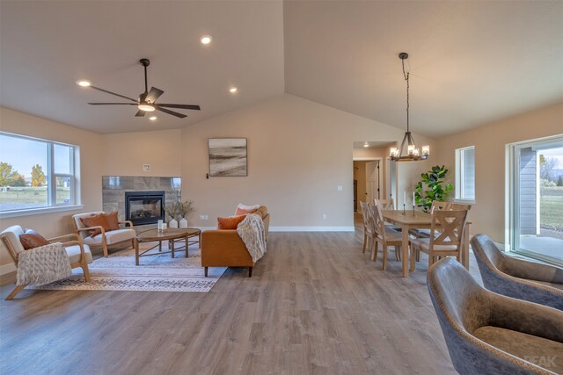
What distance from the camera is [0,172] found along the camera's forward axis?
3736mm

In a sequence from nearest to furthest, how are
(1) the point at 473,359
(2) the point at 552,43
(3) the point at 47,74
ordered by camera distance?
(1) the point at 473,359 < (2) the point at 552,43 < (3) the point at 47,74

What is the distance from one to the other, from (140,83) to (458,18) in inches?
174

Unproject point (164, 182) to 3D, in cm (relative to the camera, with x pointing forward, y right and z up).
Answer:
(653, -312, 14)

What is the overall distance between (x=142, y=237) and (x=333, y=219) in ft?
14.9

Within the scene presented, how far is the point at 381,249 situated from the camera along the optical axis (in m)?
4.74

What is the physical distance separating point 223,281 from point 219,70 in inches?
138

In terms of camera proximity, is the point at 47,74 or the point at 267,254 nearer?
the point at 47,74

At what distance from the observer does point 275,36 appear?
3.80m

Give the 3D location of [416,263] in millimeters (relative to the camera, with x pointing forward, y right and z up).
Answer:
(3955, 2192, -1242)

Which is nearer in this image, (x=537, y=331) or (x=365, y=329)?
(x=537, y=331)

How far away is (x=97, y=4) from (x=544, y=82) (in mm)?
5365

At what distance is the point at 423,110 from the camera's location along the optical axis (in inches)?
199

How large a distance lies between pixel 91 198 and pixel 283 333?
5.48 m

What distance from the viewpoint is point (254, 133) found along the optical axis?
6.61 meters

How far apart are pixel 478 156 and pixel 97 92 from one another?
7155 mm

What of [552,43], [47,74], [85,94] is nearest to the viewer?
[552,43]

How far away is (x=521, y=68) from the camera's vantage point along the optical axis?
3127 millimetres

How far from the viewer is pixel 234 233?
3.30 meters

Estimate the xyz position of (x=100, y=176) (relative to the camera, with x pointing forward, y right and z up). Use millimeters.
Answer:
(5668, -4206, 266)

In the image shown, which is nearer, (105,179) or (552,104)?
(552,104)

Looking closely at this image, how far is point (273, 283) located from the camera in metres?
3.18

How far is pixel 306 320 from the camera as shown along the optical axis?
7.57ft
